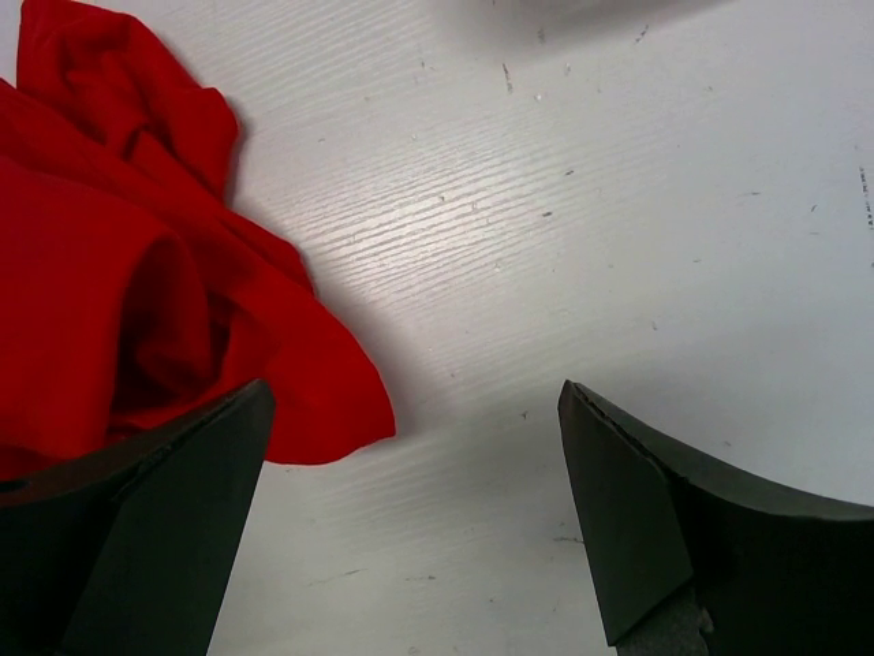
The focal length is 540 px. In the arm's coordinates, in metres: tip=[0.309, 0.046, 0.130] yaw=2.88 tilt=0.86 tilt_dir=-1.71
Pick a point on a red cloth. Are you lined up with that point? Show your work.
Red cloth: at (146, 299)
Spot straight below the gripper: (458, 360)
Error right in the picture: about -0.115 m
Error up in the picture: about 0.027 m
Picture right, in the arm's axes = (cos(yaw), sin(yaw)) = (cos(2.88), sin(2.88)) = (-0.966, 0.259)
Picture up, in the arm's axes = (-sin(yaw), cos(yaw)) = (-0.259, -0.966)
Move = error right * picture right + error up * picture up = -0.115 * (-0.966, 0.259) + 0.027 * (-0.259, -0.966) = (0.104, -0.056) m
Target = tip + move = (0.309, 0.046) + (0.104, -0.056) = (0.413, -0.010) m
Length of the move = sqrt(0.104^2 + (-0.056)^2) = 0.118 m
Lined up (within 0.02 m)? 0.118 >= 0.02, so no
